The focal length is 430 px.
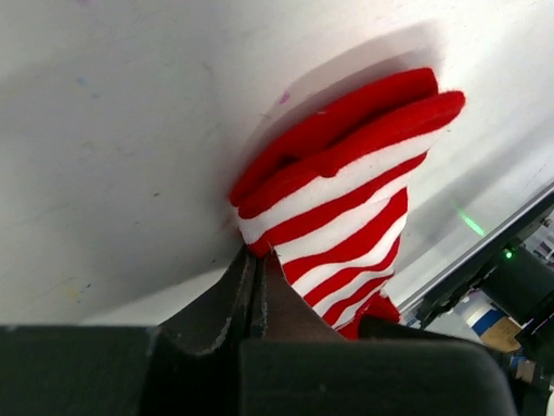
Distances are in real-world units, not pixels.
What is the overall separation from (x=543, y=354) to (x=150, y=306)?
385 millimetres

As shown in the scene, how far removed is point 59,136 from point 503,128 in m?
0.22

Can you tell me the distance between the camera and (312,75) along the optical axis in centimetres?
10.7

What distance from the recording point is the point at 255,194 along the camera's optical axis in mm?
119

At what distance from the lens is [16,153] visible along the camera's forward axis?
75 millimetres

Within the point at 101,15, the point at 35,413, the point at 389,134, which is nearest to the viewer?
the point at 35,413

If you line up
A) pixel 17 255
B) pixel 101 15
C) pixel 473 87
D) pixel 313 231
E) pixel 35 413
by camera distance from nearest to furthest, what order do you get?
pixel 35 413
pixel 101 15
pixel 17 255
pixel 313 231
pixel 473 87

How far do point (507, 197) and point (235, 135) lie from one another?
0.30 m

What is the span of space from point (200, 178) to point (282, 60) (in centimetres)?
3.5

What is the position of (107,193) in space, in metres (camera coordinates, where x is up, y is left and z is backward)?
(0.003, 0.037, -0.093)

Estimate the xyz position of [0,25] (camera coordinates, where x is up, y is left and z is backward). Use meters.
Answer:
(0.026, 0.040, -0.061)

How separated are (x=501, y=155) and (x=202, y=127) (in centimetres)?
21.6

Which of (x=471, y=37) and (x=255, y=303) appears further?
(x=471, y=37)

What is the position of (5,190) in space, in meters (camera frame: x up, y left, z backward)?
(0.003, 0.051, -0.078)

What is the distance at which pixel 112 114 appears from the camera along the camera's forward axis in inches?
3.20

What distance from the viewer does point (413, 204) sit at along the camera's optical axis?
216 mm

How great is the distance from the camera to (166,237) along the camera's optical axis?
0.12 meters

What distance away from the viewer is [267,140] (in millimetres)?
114

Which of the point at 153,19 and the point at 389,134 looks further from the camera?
the point at 389,134

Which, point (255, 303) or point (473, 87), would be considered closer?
point (255, 303)

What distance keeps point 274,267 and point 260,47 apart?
0.06 meters

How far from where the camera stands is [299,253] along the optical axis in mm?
152

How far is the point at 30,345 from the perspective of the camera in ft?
0.11
